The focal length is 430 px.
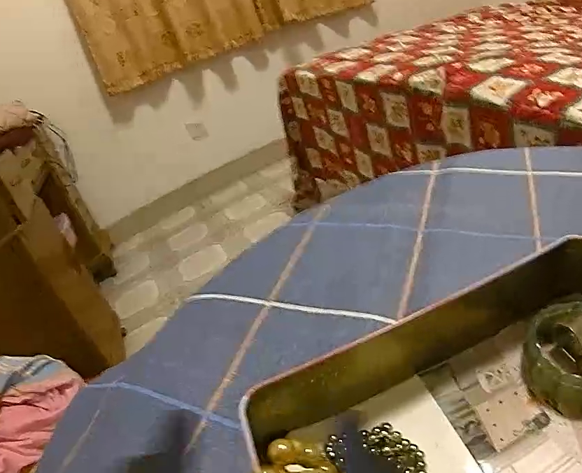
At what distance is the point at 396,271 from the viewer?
290 mm

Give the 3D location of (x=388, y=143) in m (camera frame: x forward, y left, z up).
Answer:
(0.987, -0.230, 0.223)

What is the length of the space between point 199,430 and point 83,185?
82.32 inches

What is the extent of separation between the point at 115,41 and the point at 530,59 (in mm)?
1771

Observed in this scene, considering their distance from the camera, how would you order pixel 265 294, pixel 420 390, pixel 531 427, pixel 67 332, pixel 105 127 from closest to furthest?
pixel 531 427 < pixel 420 390 < pixel 265 294 < pixel 67 332 < pixel 105 127

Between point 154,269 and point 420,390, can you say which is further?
point 154,269

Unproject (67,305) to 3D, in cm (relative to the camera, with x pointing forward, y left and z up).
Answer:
(99.5, 57.6, -16.2)

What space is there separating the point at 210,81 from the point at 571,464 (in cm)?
223.1

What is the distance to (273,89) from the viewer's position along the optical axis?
226.8cm

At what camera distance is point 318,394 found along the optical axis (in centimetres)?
19.3

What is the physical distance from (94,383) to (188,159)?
2.023 m

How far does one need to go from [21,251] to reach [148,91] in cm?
134.8

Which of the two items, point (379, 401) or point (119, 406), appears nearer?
point (379, 401)

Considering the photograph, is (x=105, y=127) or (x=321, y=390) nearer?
(x=321, y=390)

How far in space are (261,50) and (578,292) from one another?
87.60 inches

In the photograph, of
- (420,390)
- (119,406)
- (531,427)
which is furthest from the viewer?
(119,406)

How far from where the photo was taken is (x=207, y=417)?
22.3 cm

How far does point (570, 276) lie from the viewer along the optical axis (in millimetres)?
207

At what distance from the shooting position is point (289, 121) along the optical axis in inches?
59.22

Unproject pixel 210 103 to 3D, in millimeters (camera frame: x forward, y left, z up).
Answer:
(2159, 408, 704)

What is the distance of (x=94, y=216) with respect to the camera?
209.3 cm

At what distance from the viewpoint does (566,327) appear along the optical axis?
181mm

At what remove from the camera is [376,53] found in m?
1.128
